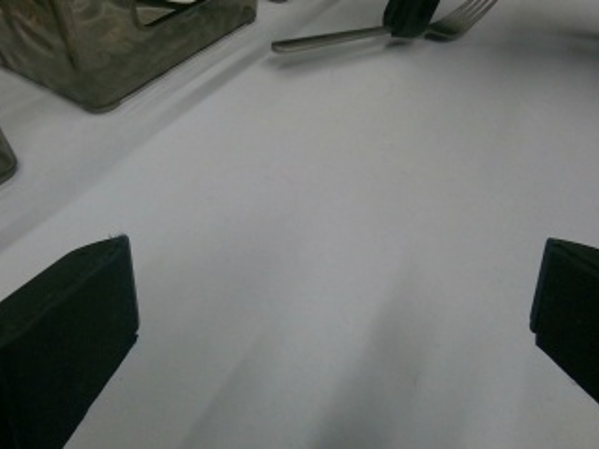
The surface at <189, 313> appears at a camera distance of 148 mm.
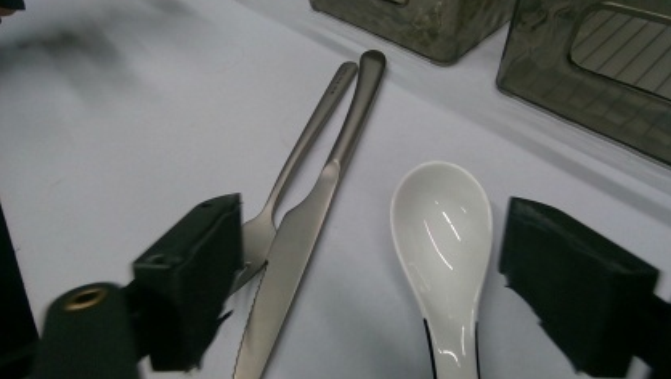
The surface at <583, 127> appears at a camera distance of 181 mm.
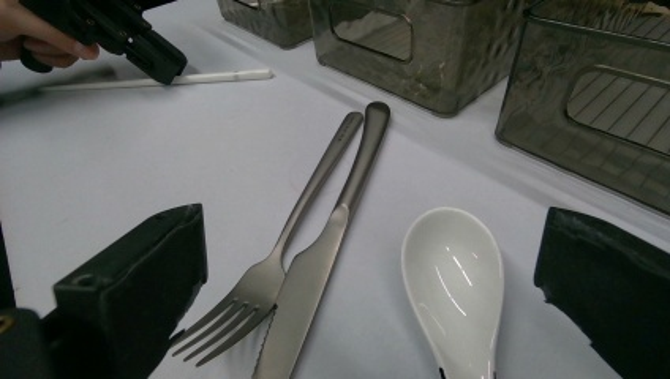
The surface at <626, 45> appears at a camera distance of 141 mm.
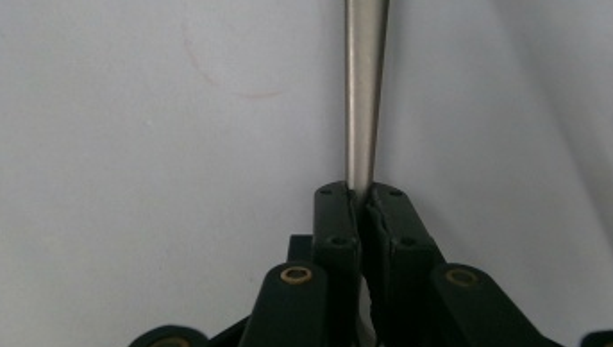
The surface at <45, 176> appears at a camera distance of 112 mm.
